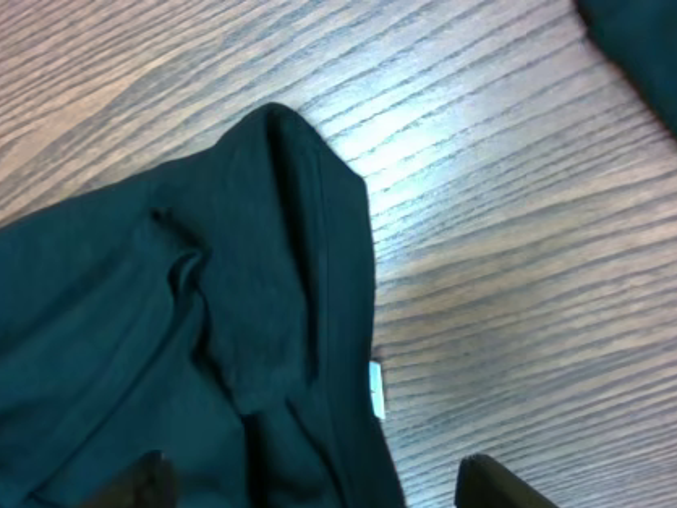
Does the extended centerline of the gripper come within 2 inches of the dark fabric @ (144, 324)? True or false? false
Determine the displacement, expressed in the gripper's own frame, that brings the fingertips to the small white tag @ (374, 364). right by 1.0 inches, down by 2.2 inches and forward by 5.0 inches
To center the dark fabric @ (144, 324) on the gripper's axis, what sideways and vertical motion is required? left by 3.1 inches and down by 1.7 inches
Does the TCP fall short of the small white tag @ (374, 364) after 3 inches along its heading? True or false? true
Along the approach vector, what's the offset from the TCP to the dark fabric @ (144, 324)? 5.5 inches
